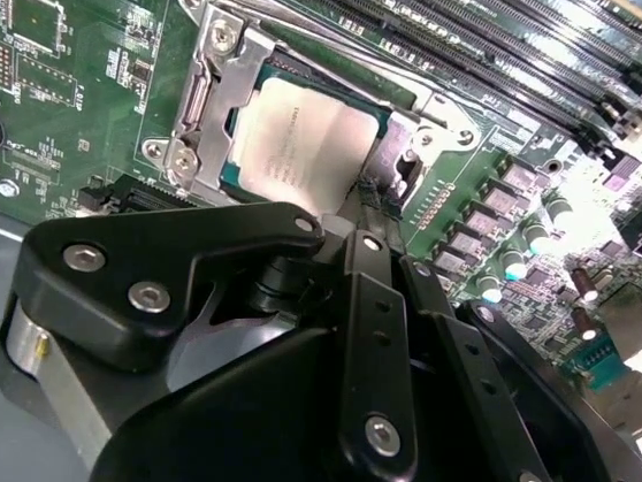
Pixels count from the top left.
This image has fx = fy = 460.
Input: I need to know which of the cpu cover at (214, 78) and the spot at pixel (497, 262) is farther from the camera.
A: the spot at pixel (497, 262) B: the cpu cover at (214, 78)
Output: A
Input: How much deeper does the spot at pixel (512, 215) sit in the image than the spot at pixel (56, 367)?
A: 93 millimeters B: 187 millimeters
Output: A
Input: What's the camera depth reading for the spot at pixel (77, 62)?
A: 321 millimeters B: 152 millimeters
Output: B
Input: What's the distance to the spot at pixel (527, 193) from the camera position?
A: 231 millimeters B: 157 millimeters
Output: B
